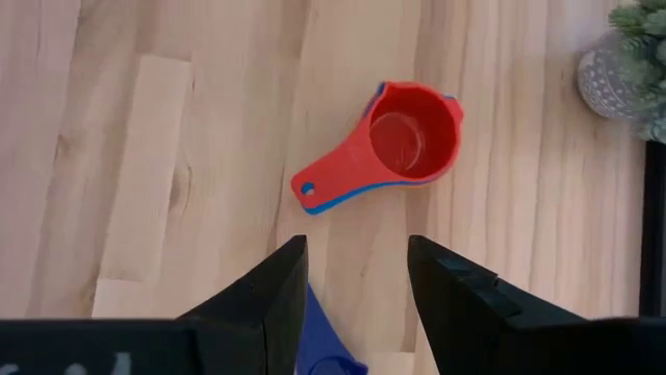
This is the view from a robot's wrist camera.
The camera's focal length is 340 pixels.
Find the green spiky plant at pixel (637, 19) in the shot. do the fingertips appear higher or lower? In the shot, the fingertips appear lower than the green spiky plant at pixel (637, 19).
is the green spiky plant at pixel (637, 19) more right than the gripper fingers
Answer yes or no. yes
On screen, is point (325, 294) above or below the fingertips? In the picture, point (325, 294) is below the fingertips.
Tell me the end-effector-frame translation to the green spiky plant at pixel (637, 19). Go 9.6 inches to the right, 3.6 inches up and 8.4 inches forward.
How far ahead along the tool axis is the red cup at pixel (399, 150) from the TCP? I'd say 8.1 inches.
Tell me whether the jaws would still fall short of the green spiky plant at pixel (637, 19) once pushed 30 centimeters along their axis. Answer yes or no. no
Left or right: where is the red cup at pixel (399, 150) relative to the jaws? Looks like right.
